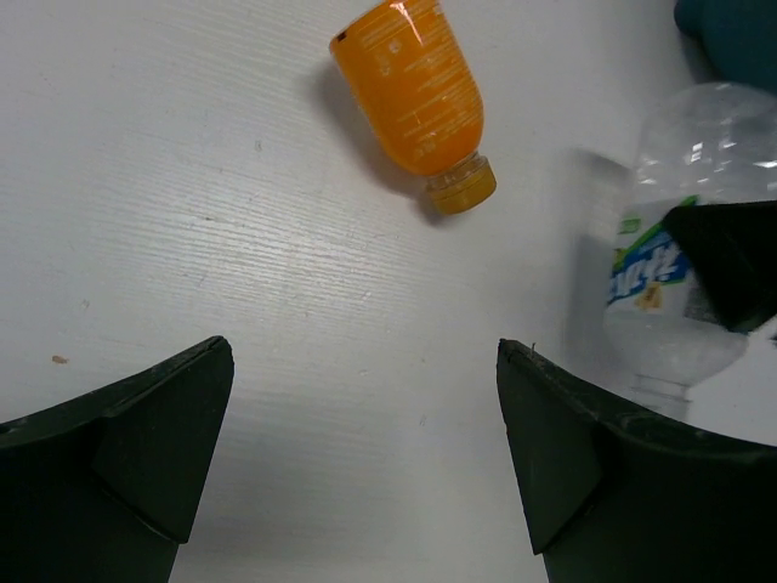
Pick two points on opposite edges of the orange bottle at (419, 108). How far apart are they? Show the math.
True size: about 6.0 cm
Endpoints: (374, 131), (475, 80)
Size in pixels = sqrt((475 - 374)^2 + (131 - 80)^2) = 113 px
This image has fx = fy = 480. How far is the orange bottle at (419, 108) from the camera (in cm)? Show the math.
Distance = focal length * true size / size in pixels = 480 * 6.0 / 113 = 25.5 cm
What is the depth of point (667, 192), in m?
0.269
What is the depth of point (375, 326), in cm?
28.9
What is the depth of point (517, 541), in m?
0.309
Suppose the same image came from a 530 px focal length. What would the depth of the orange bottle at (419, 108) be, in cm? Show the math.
Distance = focal length * true size / size in pixels = 530 * 6.0 / 113 = 28.1 cm
